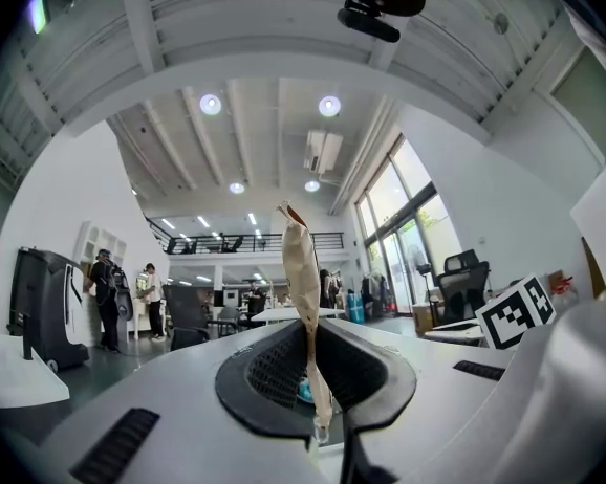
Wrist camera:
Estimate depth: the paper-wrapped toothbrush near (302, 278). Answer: 0.09 m
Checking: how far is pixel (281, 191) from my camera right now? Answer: 6.51 m
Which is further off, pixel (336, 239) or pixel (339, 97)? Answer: Pixel (336, 239)
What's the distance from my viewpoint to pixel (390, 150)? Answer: 3.76 m
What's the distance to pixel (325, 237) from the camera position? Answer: 6.51 m
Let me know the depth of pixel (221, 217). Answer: 5.91 m
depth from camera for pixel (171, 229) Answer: 5.83 m
